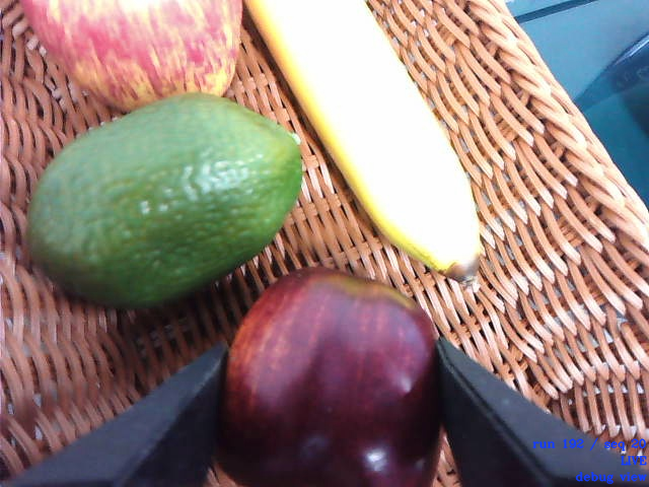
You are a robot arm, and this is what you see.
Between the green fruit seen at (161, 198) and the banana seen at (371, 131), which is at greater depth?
The more distant is the banana.
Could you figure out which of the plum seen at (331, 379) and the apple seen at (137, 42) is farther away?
Probably the apple.
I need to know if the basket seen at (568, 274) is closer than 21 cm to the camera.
yes
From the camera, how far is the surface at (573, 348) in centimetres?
About 15.8 cm.
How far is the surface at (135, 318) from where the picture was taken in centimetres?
Roughly 16.0 cm.
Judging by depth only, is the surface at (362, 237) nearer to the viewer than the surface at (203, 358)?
no
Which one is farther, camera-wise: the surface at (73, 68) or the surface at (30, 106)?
The surface at (30, 106) sits farther back.
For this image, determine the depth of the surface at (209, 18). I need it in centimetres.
14.5 cm.
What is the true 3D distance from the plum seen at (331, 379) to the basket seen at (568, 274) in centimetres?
roughly 10.1 cm
